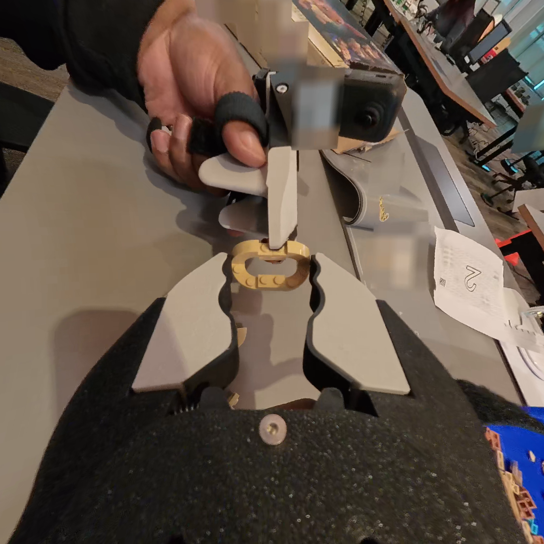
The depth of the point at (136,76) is 176 millimetres.
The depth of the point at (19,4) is 168 millimetres.
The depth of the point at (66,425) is 53 millimetres.
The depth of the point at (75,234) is 164 millimetres.
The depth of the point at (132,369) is 65 millimetres.
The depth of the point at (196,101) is 162 millimetres.
